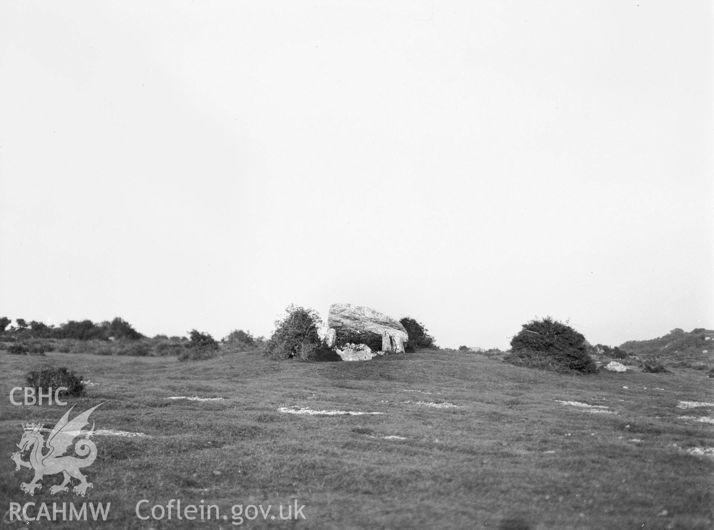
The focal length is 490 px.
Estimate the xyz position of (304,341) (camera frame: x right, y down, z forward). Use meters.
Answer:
(-3.87, 5.62, 35.84)

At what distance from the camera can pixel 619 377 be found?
2950cm

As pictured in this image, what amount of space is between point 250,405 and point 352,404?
3.88 m

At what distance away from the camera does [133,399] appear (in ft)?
61.5

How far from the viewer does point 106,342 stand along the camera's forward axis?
195 ft

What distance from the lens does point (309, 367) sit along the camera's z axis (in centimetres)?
2994

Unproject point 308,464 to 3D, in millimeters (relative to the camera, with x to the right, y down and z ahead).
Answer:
(-1073, 4377, 10688)

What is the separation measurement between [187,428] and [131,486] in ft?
15.3

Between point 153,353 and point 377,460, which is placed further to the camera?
point 153,353

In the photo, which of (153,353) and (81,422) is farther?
(153,353)

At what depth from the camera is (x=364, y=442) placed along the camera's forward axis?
12547 millimetres

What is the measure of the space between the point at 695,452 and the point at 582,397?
10762 mm

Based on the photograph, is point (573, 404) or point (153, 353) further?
point (153, 353)

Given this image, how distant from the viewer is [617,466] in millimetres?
9648

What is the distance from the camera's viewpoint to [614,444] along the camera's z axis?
36.6ft

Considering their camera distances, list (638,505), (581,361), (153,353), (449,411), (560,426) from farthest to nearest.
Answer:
(153,353), (581,361), (449,411), (560,426), (638,505)

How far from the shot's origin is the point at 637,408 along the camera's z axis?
17094 millimetres

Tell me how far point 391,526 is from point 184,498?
4116mm

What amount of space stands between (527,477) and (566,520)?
1803 millimetres

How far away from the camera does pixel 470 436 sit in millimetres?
13188

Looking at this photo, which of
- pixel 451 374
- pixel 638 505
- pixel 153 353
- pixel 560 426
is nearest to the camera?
pixel 638 505

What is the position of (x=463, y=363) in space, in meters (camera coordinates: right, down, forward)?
(6.70, 6.18, 30.73)

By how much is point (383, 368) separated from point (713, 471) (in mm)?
20311
